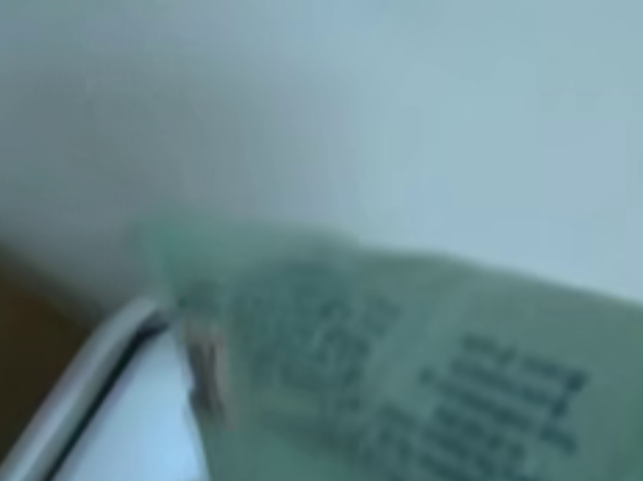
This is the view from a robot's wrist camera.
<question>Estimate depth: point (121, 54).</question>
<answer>0.315m</answer>
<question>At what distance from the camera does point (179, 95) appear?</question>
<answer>0.314m</answer>
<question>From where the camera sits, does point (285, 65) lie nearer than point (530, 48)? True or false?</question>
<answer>false</answer>
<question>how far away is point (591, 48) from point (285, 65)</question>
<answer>0.097m</answer>
